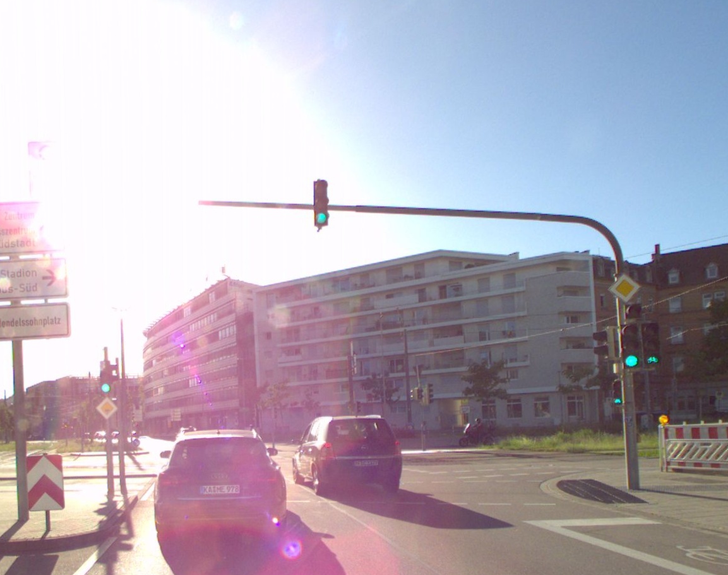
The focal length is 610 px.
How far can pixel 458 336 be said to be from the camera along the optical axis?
77069 mm

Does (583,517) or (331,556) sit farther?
(583,517)

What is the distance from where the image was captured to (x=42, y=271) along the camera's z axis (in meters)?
8.92

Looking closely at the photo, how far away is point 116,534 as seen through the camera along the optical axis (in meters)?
7.46

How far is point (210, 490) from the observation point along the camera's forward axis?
7.08 m

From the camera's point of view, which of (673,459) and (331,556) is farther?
(673,459)

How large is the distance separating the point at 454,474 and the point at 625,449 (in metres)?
11.6

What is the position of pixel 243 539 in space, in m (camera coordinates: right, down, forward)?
(-1.51, 3.14, 7.33)

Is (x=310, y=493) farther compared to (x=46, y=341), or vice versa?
(x=310, y=493)

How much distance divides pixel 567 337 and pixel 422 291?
16.5m

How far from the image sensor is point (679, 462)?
50.5 feet

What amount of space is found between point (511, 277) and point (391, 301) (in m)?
13.7

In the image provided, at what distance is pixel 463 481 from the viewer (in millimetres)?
14455

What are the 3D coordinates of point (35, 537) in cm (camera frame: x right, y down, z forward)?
(-420, 310, 680)

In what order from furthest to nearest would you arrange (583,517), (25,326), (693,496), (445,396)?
(445,396)
(693,496)
(583,517)
(25,326)

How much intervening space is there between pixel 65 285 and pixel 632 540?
8431 millimetres

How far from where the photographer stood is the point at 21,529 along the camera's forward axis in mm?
7279

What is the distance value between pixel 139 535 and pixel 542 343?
2760 inches

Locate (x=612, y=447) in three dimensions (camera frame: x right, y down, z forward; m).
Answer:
(9.60, 6.52, 26.96)

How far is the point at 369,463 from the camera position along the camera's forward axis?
1182cm

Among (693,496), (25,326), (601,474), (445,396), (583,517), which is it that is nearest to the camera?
(25,326)

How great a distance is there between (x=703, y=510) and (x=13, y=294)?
10731mm

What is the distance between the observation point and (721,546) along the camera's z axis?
24.9 feet
